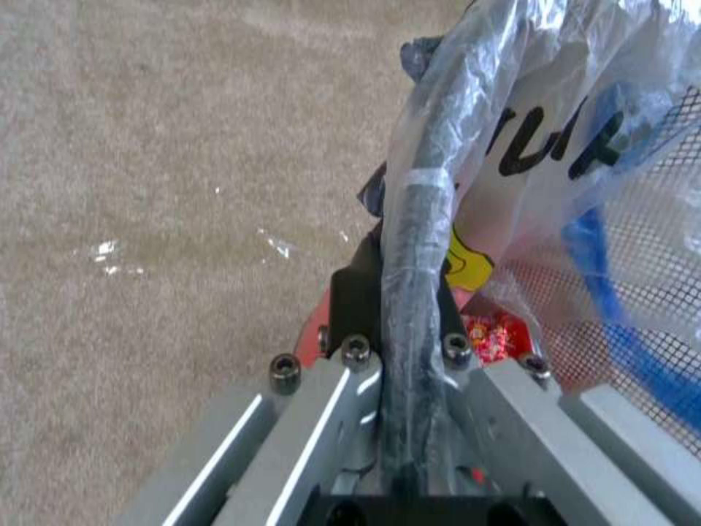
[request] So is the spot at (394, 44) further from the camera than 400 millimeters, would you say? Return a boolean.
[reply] True
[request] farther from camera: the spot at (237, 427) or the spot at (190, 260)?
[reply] spot at (190, 260)
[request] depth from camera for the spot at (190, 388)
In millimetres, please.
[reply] 379
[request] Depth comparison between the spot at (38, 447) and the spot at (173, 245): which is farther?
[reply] spot at (173, 245)
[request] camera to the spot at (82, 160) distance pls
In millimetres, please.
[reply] 445
